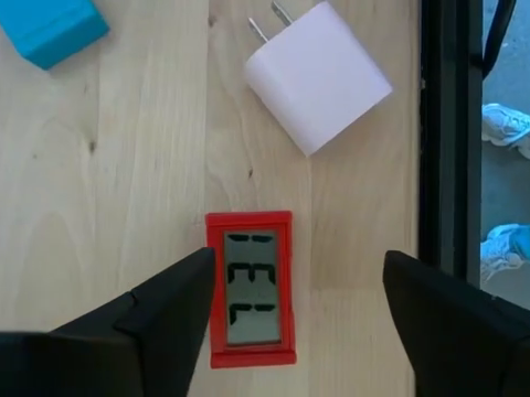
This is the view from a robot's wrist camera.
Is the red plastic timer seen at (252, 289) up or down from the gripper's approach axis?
down
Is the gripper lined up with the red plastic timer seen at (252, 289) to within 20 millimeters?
no
